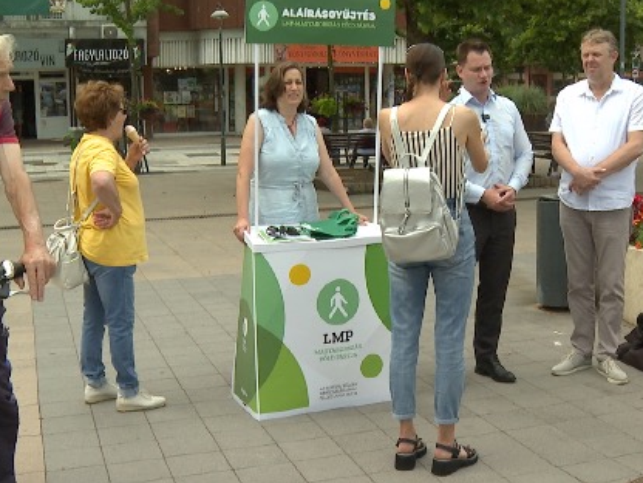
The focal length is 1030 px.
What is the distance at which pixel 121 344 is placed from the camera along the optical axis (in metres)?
5.45

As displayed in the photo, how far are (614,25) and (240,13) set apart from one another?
1679cm

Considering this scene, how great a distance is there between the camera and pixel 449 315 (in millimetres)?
4480

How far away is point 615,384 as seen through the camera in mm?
5818

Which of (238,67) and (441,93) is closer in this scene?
(441,93)

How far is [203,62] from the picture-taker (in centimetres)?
3934

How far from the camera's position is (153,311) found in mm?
8048

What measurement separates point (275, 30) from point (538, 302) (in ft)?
11.3

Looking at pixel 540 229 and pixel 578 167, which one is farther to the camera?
pixel 540 229

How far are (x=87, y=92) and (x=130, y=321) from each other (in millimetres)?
1214

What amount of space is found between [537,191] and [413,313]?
43.1 ft

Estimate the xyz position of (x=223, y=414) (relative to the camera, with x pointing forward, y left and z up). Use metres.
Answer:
(5.49, 0.52, -0.91)

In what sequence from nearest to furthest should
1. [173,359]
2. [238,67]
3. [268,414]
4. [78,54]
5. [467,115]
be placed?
1. [467,115]
2. [268,414]
3. [173,359]
4. [78,54]
5. [238,67]

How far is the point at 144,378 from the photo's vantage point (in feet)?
20.4

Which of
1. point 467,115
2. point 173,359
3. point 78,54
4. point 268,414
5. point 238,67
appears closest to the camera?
point 467,115

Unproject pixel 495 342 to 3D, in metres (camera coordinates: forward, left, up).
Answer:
(6.04, -1.02, -0.60)

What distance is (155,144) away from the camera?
35126mm

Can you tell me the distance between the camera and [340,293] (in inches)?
211

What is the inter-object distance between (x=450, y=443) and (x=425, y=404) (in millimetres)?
1001

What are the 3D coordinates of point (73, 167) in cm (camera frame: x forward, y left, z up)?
(544, 130, 38)

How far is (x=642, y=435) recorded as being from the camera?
4.99m

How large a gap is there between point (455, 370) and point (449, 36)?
51.5ft

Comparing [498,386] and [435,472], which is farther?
[498,386]
